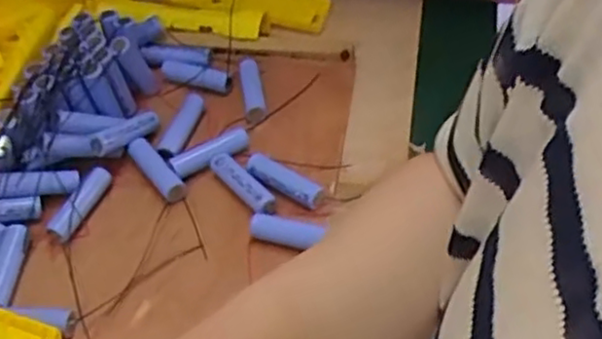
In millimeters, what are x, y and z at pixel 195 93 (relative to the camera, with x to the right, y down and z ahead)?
(-91, -66, 605)

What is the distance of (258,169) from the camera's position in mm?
539

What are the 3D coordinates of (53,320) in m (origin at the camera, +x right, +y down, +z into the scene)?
(-0.166, 0.100, 0.464)

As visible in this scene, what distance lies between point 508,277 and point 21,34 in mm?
497

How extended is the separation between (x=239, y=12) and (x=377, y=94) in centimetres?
15.7

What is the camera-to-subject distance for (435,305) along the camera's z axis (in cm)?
36.1

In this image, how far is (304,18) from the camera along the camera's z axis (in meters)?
0.686

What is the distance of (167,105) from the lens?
608 millimetres

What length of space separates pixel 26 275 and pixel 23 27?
0.760 feet

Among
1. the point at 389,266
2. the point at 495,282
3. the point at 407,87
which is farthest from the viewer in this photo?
the point at 407,87

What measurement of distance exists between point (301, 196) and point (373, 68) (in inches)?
6.97

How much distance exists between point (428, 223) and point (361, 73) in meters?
0.271

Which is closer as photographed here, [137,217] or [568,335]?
[568,335]

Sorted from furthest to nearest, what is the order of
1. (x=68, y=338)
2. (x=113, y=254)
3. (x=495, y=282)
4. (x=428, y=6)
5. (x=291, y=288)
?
(x=428, y=6), (x=113, y=254), (x=68, y=338), (x=291, y=288), (x=495, y=282)

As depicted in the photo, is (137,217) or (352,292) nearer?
(352,292)

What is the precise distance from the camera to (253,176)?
0.537 m

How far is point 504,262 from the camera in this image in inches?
10.46

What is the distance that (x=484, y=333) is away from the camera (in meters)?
0.260

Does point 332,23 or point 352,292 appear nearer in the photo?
point 352,292

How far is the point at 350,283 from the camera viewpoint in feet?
1.117

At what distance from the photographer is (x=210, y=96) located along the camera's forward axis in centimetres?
61.0

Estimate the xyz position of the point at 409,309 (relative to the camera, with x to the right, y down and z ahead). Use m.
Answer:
(0.055, 0.071, 0.354)

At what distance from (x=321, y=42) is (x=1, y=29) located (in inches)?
11.42
